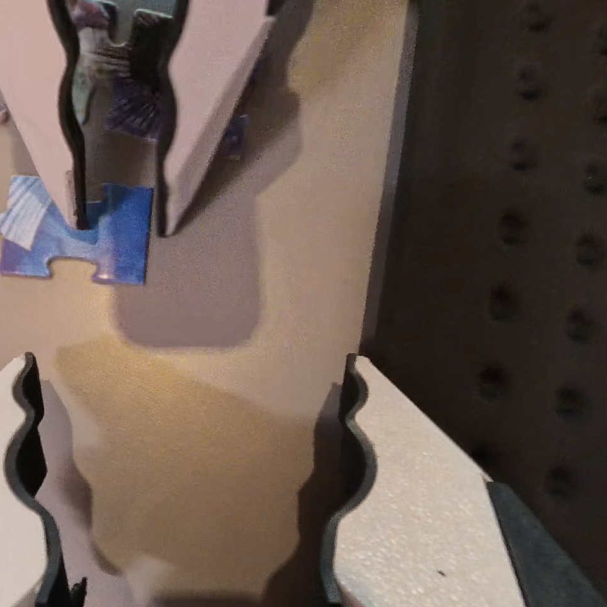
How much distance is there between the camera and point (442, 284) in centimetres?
16.3

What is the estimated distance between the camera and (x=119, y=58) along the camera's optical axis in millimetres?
187

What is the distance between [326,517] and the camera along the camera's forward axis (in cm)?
15.4

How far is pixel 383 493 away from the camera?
0.09 metres

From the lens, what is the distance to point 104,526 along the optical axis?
137 millimetres

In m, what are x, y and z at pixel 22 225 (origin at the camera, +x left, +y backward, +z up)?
(0.093, -0.160, 0.025)

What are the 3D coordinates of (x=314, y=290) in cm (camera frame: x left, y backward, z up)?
(-0.2, -17.7, 0.2)

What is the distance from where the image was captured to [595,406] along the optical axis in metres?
0.16

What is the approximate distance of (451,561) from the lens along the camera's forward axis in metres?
0.07

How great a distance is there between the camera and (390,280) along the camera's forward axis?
16.9cm

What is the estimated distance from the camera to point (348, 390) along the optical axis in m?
0.13
